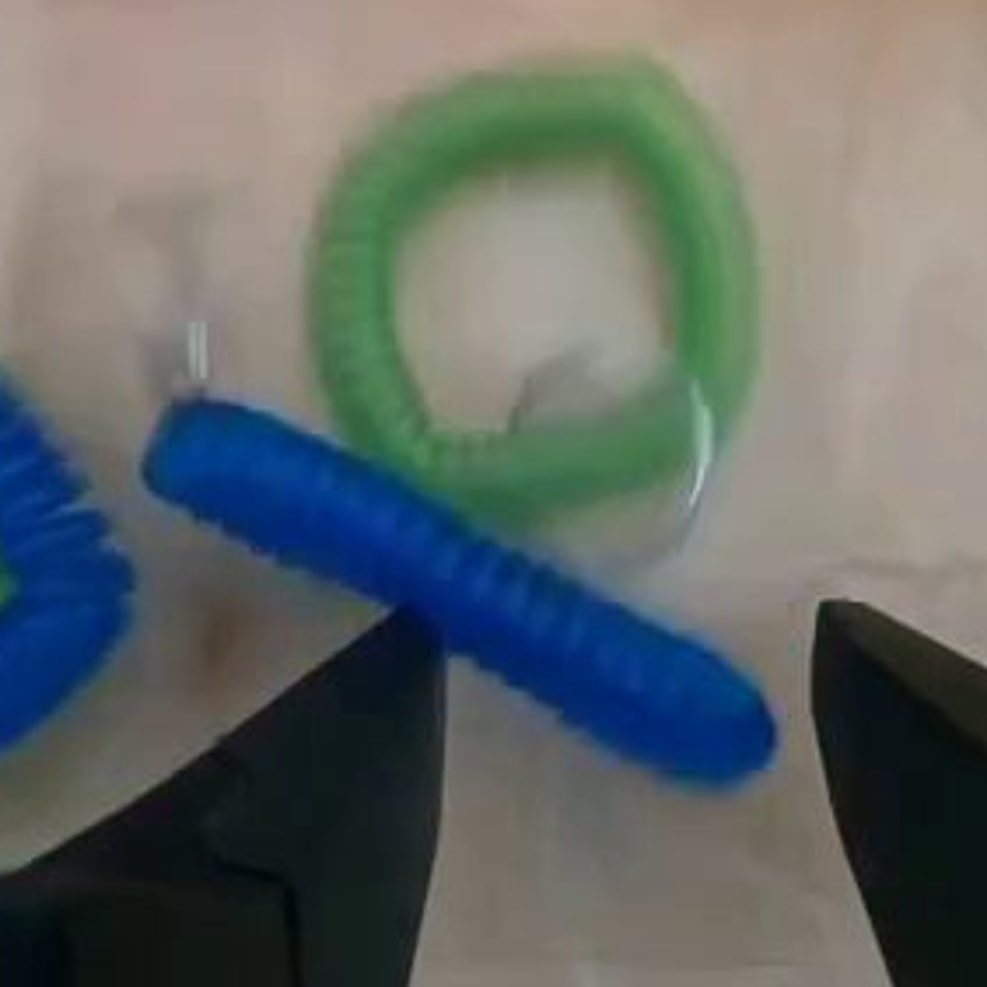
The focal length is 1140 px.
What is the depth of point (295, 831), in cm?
6.4
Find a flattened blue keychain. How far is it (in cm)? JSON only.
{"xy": [453, 596], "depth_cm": 10.4}
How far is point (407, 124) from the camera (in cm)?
12.8
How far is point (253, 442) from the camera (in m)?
0.11
